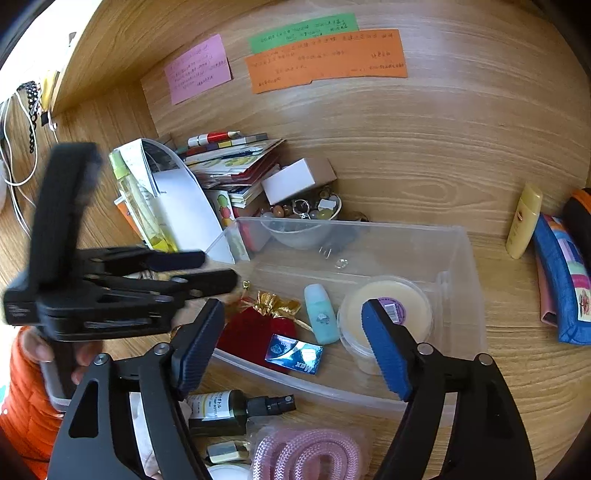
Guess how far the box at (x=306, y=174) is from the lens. 25 centimetres
